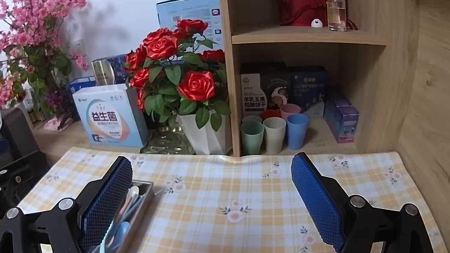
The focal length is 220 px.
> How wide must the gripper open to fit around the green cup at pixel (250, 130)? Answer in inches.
I'd estimate 2.6 inches.
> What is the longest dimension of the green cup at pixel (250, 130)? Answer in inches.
4.1 inches end to end.
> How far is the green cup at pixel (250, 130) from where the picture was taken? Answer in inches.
I'd estimate 25.6 inches.
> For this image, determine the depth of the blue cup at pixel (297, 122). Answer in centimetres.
I'd say 66.3 centimetres.
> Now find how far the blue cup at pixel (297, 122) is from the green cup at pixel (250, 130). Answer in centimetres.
16.2 centimetres
